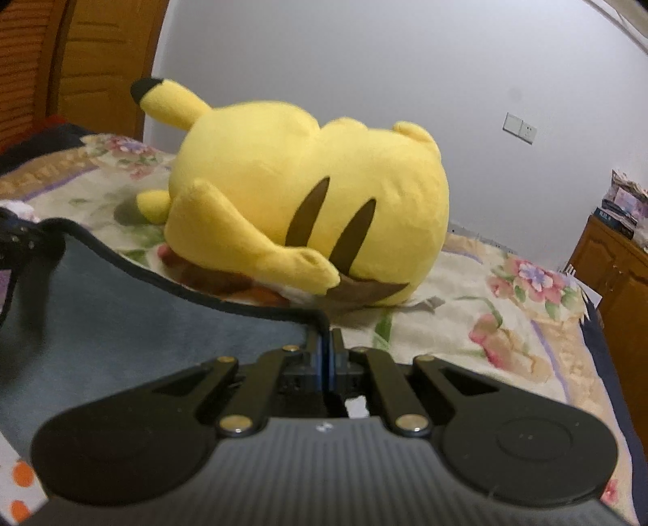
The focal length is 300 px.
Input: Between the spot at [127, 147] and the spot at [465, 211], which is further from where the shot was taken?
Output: the spot at [465, 211]
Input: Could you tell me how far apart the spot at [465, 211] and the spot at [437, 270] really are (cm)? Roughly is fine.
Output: approximately 96 cm
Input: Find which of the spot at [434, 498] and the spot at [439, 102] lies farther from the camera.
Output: the spot at [439, 102]
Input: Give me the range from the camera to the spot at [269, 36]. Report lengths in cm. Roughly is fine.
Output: approximately 112 cm
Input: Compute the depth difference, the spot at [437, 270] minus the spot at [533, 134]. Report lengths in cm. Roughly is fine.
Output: approximately -54 cm
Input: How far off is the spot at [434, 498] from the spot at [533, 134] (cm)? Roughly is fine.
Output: approximately 155 cm
